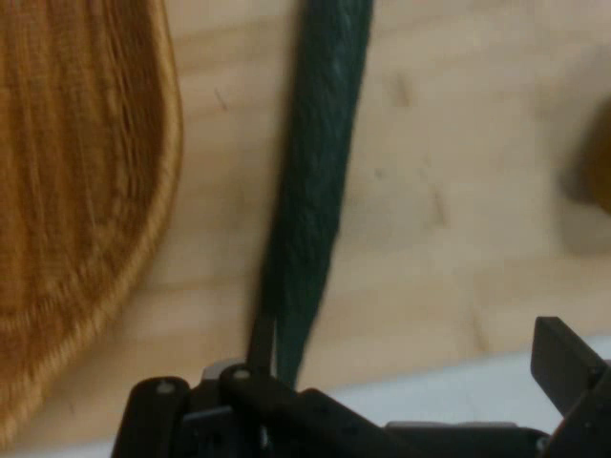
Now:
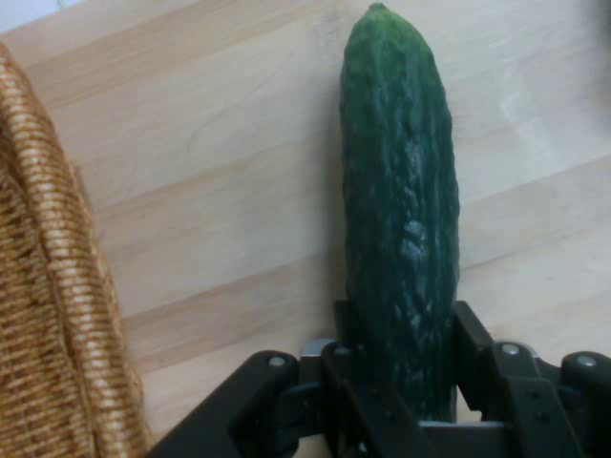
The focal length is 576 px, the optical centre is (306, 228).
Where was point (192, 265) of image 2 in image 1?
[201, 15]
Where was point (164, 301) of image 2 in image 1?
[179, 36]
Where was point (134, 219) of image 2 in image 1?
out of view
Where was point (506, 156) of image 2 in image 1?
out of view
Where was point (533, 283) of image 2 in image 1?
[424, 49]
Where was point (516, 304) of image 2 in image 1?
[412, 61]
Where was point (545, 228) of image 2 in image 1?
[437, 16]
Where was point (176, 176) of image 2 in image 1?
out of view
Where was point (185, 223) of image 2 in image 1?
out of view
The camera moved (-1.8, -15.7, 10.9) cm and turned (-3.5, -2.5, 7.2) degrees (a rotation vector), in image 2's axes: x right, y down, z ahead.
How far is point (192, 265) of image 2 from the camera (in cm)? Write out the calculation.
Same point in image 1: (201, 15)
Lens distortion: small
Without the rotation = (201, 15) rotated by (3.5, 2.5, -7.2) degrees = (196, -10)
Shift in y = -10 - 265 = -275 px
Pixels from centre = -10 - 228 = -238 px
Depth = (focal length * move down - pixels from centre * move ahead) / shift = (576 * (-15.7) - (-238) * 10.9) / (-275) = (-9043.2 - (-2594.2)) / (-275) = -6449 / (-275) = 23.5 cm
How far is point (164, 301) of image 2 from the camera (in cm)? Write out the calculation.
Same point in image 1: (179, 36)
Lens distortion: small
Without the rotation = (179, 36) rotated by (3.5, 2.5, -7.2) degrees = (177, 14)
Shift in y = 14 - 301 = -287 px
Pixels from centre = 14 - 228 = -214 px
Depth = (focal length * move down - pixels from centre * move ahead) / shift = (576 * (-15.7) - (-214) * 10.9) / (-287) = (-9043.2 - (-2332.6)) / (-287) = -6710.6 / (-287) = 23.4 cm
